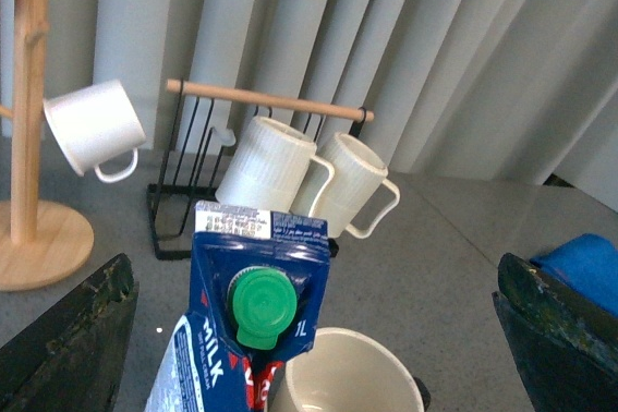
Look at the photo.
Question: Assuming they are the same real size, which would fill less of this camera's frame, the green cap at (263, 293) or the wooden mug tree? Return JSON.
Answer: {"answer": "the wooden mug tree"}

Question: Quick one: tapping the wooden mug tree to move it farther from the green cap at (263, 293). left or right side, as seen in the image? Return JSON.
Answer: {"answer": "right"}

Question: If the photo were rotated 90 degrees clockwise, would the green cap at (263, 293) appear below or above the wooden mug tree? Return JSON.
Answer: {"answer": "below"}

